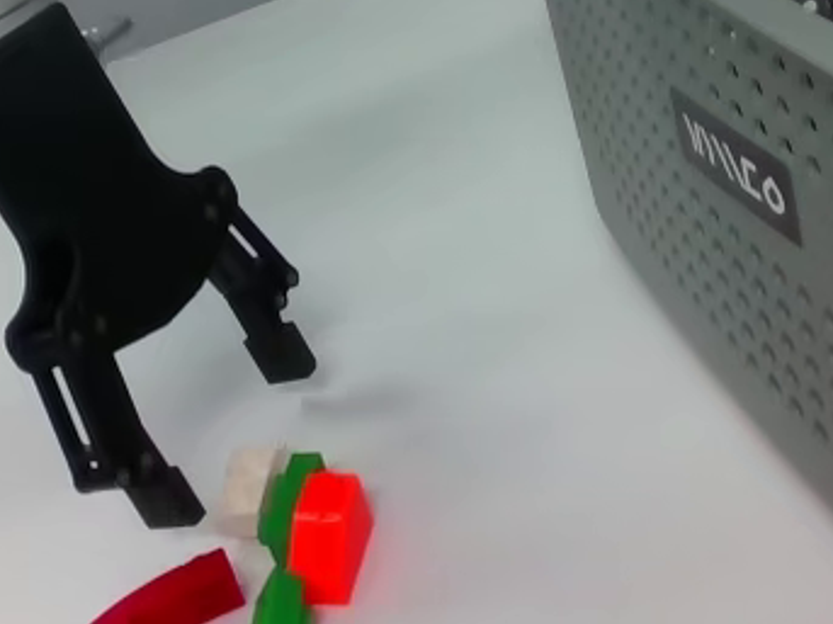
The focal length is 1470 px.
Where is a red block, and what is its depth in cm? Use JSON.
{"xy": [329, 535], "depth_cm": 40.7}
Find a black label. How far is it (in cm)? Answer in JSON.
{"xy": [717, 149], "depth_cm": 35.8}
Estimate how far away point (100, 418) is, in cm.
40.1
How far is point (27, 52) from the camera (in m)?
0.382
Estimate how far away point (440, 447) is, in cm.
45.0
